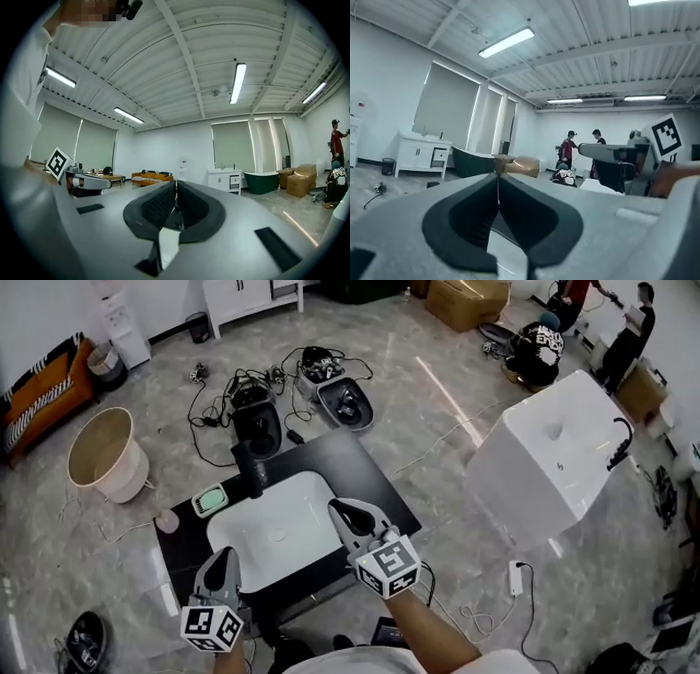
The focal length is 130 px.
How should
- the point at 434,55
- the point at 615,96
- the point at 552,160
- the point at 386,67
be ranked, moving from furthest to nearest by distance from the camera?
the point at 552,160 > the point at 615,96 > the point at 434,55 > the point at 386,67

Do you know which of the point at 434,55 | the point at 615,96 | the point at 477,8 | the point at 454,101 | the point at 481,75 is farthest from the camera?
the point at 615,96

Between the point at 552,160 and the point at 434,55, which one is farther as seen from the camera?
the point at 552,160

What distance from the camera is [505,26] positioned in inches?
65.23

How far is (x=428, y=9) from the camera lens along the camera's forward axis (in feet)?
3.532

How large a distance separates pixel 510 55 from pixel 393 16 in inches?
105.61

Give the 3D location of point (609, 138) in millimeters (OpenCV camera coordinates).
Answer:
(2997, 45, 4502)

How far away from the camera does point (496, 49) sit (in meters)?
1.871

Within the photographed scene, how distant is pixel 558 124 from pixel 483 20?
4463mm

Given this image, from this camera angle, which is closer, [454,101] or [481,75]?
[454,101]

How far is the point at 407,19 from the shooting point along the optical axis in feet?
3.796

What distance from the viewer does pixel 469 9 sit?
1237mm

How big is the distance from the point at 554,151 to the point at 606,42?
415.6 centimetres

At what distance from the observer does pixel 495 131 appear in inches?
174.51

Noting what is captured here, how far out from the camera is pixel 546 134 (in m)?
5.533

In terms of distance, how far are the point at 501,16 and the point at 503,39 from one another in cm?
37.8

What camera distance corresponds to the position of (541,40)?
1985 mm

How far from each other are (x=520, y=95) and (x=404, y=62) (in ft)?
12.335

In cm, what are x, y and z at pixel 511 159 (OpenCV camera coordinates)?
(-36.2, 55.4, 381.8)

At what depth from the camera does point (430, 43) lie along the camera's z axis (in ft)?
5.772

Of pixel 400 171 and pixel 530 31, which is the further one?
pixel 400 171

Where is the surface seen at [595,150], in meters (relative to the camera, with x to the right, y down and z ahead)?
(0.131, 0.023, 0.244)

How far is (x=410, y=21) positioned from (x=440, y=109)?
2104 mm
